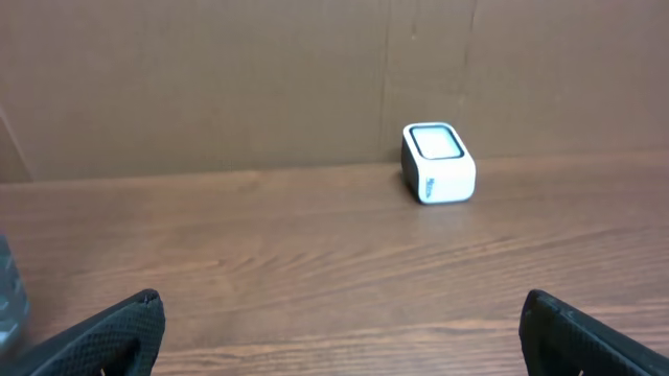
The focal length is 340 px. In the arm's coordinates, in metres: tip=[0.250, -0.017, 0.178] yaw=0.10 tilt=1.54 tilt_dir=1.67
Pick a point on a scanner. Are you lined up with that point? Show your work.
Scanner: pixel (438, 162)
Spot straight below the gripper: below the image
Gap right in the image ≈ 0.151 m
Gap up in the image ≈ 0.395 m
Image right, in the arm's axes = (cos(yaw), sin(yaw)) = (cos(0.10), sin(0.10)) = (0.995, 0.100)
Image up, in the arm's axes = (-sin(yaw), cos(yaw)) = (-0.100, 0.995)
Move = gap right × image right + gap up × image up = 0.151 × (0.995, 0.100) + 0.395 × (-0.100, 0.995) = (0.111, 0.408) m
Target = tip + move = (0.250, -0.017) + (0.111, 0.408) = (0.361, 0.391) m
Distance to move = √(0.111² + 0.408²) = 0.423 m
Lined up (within 0.02 m)? 0.423 ≥ 0.02, so no
